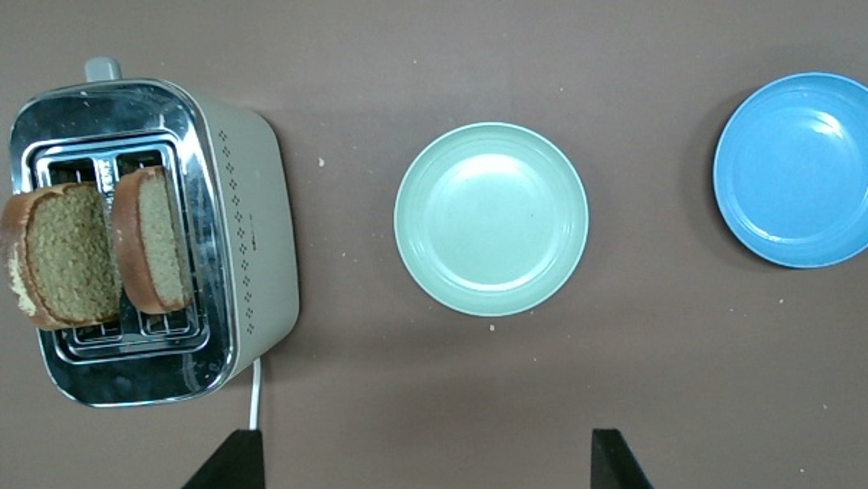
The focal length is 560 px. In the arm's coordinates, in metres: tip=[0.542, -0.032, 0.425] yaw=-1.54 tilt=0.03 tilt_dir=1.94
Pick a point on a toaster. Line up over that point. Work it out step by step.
Toaster: pixel (101, 130)
Spot straight below the gripper: (467, 249)
Gap right in the picture ≈ -0.265 m
Gap up in the picture ≈ 0.116 m
Picture right, in the arm's axes = (cos(yaw), sin(yaw)) = (cos(-1.54), sin(-1.54)) = (0.031, -1.000)
Picture up, in the arm's axes = (-sin(yaw), cos(yaw)) = (1.000, 0.031)
Move = gap right × picture right + gap up × picture up = -0.265 × (0.031, -1.000) + 0.116 × (1.000, 0.031) = (0.108, 0.269) m
New position = tip + move = (0.542, -0.032) + (0.108, 0.269) = (0.650, 0.237) m
Length of the move = √(0.108² + 0.269²) = 0.290 m
Lined up to begin with (within 0.02 m)? 0.290 ≥ 0.02, so no
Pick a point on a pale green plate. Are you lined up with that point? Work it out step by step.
Pale green plate: pixel (490, 220)
Spot straight below the gripper: (467, 249)
Gap right in the picture ≈ 0.025 m
Gap up in the picture ≈ 0.029 m
Picture right, in the arm's axes = (cos(yaw), sin(yaw)) = (cos(-1.54), sin(-1.54)) = (0.031, -1.000)
Picture up, in the arm's axes = (-sin(yaw), cos(yaw)) = (1.000, 0.031)
Move = gap right × picture right + gap up × picture up = 0.025 × (0.031, -1.000) + 0.029 × (1.000, 0.031) = (0.030, -0.024) m
New position = tip + move = (0.542, -0.032) + (0.030, -0.024) = (0.572, -0.056) m
Length of the move = √(0.030² + (-0.024)²) = 0.038 m
Lined up (within 0.02 m)? 0.038 ≥ 0.02, so no
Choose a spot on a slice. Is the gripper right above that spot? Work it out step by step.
Slice: pixel (52, 227)
Spot straight below the gripper: (467, 249)
Gap right in the picture ≈ -0.287 m
Gap up in the picture ≈ 0.046 m
Picture right, in the arm's axes = (cos(yaw), sin(yaw)) = (cos(-1.54), sin(-1.54)) = (0.031, -1.000)
Picture up, in the arm's axes = (-sin(yaw), cos(yaw)) = (1.000, 0.031)
Move = gap right × picture right + gap up × picture up = -0.287 × (0.031, -1.000) + 0.046 × (1.000, 0.031) = (0.037, 0.288) m
New position = tip + move = (0.542, -0.032) + (0.037, 0.288) = (0.579, 0.256) m
Length of the move = √(0.037² + 0.288²) = 0.290 m
Lined up (within 0.02 m)? 0.290 ≥ 0.02, so no
